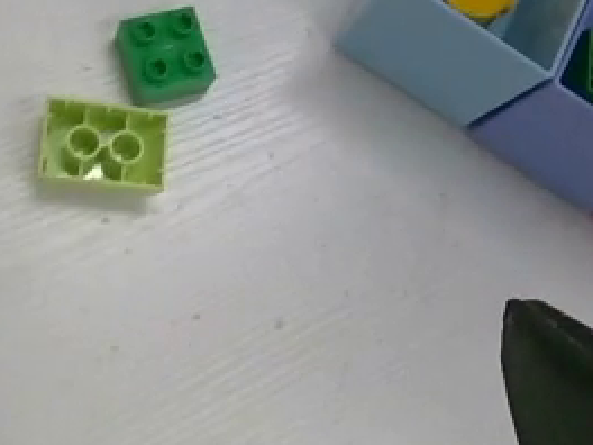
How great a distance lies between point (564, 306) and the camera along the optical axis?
0.406 metres

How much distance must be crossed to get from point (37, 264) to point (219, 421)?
9.4 centimetres

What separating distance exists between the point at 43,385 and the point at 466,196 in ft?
0.656

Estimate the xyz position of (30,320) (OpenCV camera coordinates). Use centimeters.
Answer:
(-10.1, 3.7, 33.1)

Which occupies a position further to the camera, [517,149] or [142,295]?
[517,149]

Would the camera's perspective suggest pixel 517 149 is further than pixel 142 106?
Yes

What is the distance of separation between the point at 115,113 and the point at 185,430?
126mm

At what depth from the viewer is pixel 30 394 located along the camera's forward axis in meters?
0.326

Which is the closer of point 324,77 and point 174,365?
point 174,365

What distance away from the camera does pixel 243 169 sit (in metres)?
0.369

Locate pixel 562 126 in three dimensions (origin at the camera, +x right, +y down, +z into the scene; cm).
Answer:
(10.8, -3.9, 36.1)

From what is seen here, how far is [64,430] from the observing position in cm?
32.8

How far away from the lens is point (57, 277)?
33.7 cm

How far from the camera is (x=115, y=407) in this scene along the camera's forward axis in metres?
0.335

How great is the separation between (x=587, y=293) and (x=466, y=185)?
7.7 centimetres

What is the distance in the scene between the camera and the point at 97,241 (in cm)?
34.5

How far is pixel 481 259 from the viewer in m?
0.397

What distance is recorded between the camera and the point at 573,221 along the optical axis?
416mm

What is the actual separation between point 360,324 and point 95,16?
169 mm

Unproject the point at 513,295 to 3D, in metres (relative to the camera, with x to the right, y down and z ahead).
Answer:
(0.097, 0.033, 0.398)

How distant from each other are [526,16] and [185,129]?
0.165 m
